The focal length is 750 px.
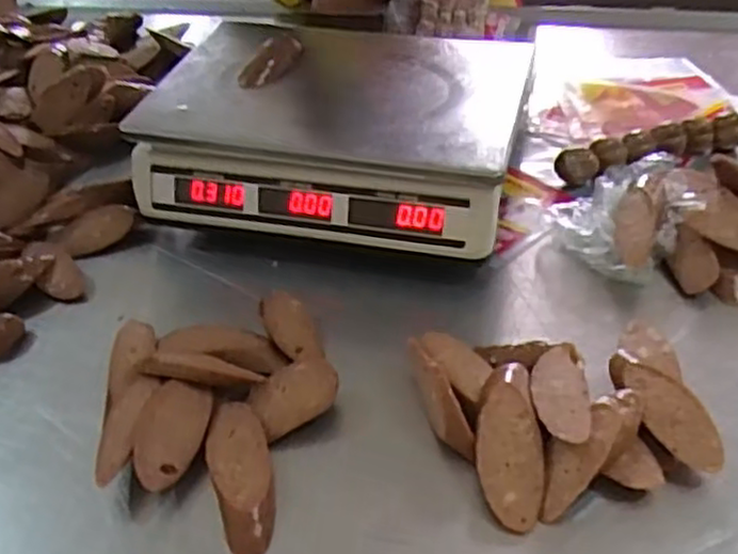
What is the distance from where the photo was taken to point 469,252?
1.960 feet

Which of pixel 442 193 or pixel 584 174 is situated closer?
pixel 442 193

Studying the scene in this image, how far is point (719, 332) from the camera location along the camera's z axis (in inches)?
22.23

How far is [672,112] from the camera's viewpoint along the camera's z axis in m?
0.762

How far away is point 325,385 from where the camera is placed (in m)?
0.512

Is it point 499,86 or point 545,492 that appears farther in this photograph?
point 499,86

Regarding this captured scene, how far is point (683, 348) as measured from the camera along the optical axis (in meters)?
0.550

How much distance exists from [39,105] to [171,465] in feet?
1.673

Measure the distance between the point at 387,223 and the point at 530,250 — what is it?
0.429 ft

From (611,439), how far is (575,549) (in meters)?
0.068

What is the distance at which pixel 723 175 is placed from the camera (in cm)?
64.1

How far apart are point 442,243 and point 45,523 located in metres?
0.347

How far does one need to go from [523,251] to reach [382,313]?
0.141 meters

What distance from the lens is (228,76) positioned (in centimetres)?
68.6

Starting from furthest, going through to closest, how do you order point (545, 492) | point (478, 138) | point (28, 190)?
1. point (28, 190)
2. point (478, 138)
3. point (545, 492)

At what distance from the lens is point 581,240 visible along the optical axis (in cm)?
62.6

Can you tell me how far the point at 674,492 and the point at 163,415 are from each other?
1.051ft

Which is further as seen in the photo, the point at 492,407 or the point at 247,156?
the point at 247,156

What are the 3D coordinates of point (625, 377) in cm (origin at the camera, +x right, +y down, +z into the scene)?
(16.9, 6.6, 49.9)

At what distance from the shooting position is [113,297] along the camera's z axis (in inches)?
25.57

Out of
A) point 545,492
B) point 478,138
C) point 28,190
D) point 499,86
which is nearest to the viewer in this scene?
point 545,492

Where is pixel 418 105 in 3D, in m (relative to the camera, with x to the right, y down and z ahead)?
(0.042, -0.146, 0.640)

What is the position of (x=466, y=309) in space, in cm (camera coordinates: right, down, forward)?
(7.9, 2.6, 61.4)
